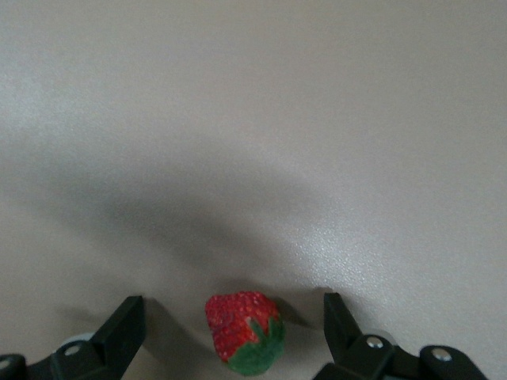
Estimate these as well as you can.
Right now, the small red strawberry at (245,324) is 0.04 metres from the gripper tips.
